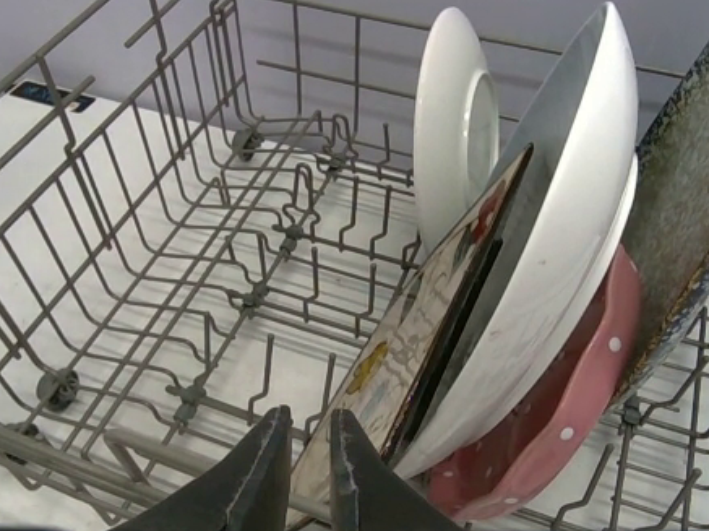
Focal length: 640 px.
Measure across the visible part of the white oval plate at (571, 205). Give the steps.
True span ≈ 16.5 cm
Opposite edges: (477, 439), (621, 23)
Span in the image = √((621 - 477)² + (439 - 23)²) = 440 px
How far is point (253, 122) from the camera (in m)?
0.69
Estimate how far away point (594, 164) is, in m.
0.20
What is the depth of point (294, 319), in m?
0.55
